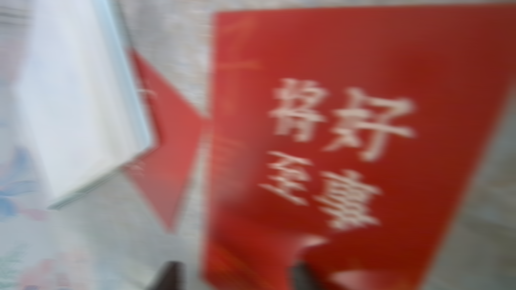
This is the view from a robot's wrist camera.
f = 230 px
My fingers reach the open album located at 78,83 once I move one hundred thirty-nine millimetres to the left, forty-five millimetres up and one hundred thirty millimetres forward.
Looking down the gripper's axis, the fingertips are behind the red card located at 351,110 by nine millimetres.
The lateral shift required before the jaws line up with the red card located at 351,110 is thirty-six millimetres to the right.
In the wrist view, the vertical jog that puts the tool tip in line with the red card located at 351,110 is sixty-four millimetres up.
